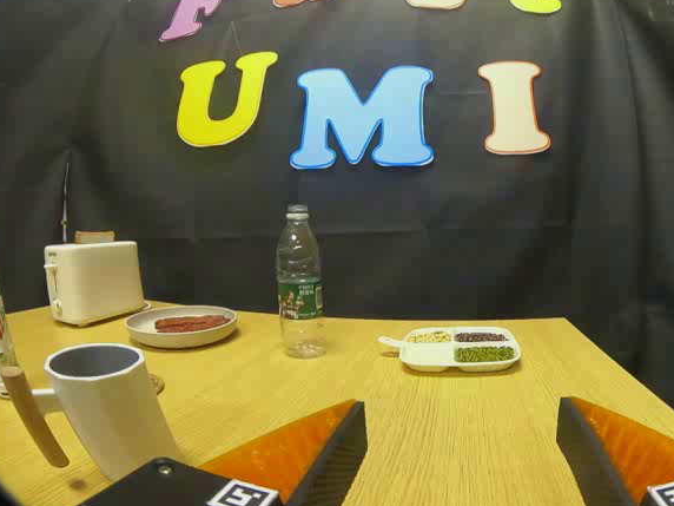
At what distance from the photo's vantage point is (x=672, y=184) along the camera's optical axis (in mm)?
519

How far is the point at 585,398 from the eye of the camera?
0.300m

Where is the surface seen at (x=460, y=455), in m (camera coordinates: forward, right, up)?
(0.247, 0.080, -0.179)

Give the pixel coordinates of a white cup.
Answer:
(105, 405)

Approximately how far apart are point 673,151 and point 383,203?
2.095 feet

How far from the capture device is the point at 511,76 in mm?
736

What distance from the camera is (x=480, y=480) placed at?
8.28 inches

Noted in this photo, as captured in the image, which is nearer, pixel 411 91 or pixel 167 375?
pixel 167 375

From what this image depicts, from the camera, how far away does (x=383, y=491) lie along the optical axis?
0.215 m

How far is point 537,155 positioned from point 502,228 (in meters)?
0.204

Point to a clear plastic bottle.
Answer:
[302, 283]

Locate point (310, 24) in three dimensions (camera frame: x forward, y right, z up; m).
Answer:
(0.924, -0.138, 0.725)

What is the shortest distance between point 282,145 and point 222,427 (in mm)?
785

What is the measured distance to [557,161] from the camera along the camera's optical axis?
0.707 metres

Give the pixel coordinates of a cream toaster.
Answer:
(93, 282)

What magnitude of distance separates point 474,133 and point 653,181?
40.8 cm

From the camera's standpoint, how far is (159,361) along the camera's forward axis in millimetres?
500

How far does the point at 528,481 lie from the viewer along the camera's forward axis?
7.72 inches

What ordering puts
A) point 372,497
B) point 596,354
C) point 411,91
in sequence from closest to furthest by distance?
point 372,497 → point 596,354 → point 411,91

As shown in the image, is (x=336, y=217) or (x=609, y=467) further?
(x=336, y=217)
